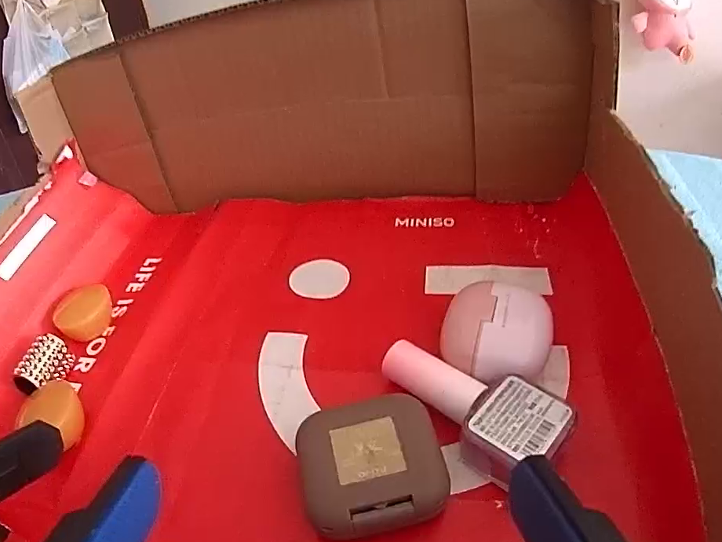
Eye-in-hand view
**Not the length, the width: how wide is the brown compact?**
about 1.8 in

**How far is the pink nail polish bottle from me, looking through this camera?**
about 6.0 in

